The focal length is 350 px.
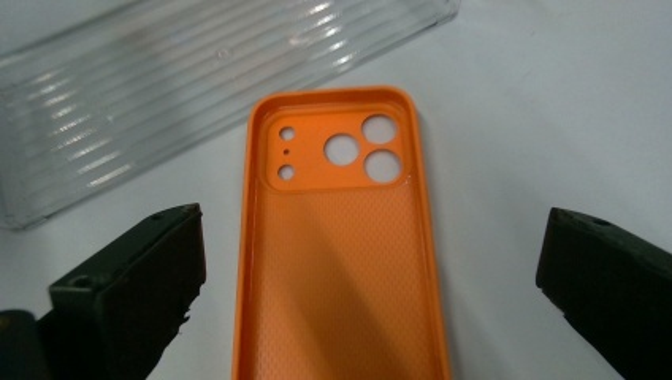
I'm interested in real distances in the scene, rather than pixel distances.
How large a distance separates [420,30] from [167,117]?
144 millimetres

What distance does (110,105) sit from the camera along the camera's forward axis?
18.4 cm

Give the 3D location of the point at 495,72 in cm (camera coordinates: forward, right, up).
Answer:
(17.6, 8.2, 6.1)

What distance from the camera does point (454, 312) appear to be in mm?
133

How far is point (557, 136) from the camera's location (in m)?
0.159

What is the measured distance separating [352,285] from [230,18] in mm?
170

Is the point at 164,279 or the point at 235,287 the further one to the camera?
the point at 235,287

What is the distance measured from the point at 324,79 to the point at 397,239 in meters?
0.092

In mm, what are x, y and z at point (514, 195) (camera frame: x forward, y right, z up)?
(150, 78, -2)

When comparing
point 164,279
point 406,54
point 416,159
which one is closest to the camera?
point 164,279

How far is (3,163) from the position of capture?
0.565 ft

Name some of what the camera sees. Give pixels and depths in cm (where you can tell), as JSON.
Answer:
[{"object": "orange phone case", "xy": [341, 262], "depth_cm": 14.3}, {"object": "clear ribbed plastic tray", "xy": [160, 81]}]

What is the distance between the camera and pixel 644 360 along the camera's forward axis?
2.61 inches

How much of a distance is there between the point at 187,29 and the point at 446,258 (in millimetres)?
192

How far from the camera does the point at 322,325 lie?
0.134 metres

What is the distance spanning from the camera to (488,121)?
0.165 meters

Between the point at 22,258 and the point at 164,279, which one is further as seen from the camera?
the point at 22,258

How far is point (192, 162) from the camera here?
168 millimetres
